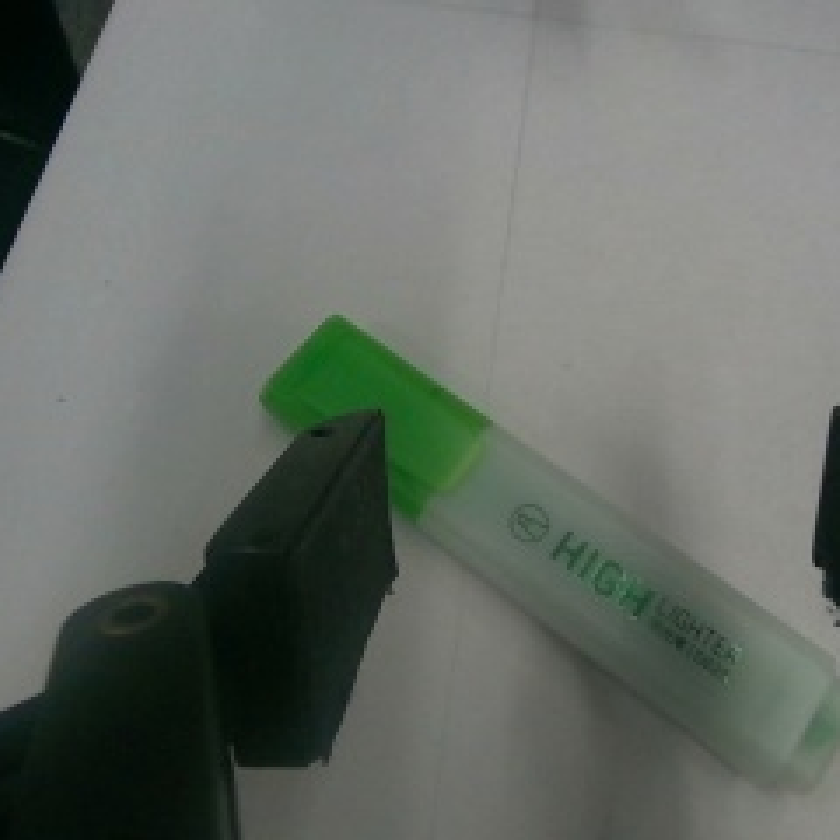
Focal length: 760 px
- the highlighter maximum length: 120 millimeters
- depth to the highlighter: 133 millimeters
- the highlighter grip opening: 24 millimeters
